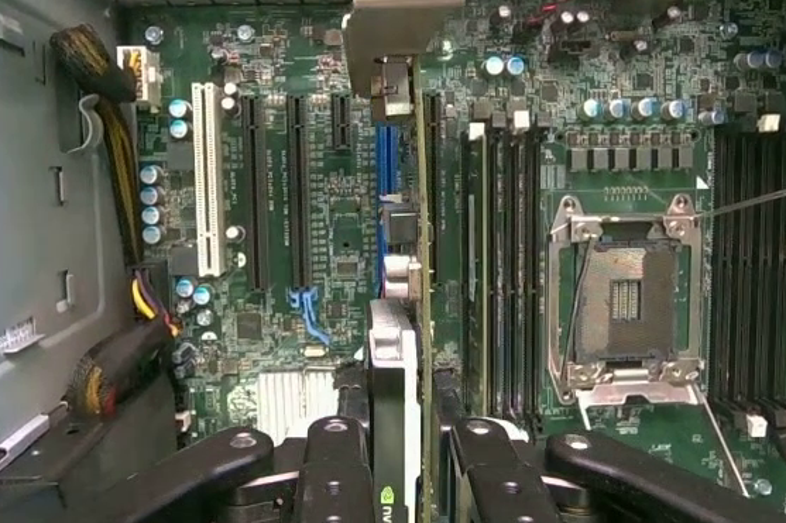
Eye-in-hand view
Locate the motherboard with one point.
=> [267, 85]
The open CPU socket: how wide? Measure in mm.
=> 79
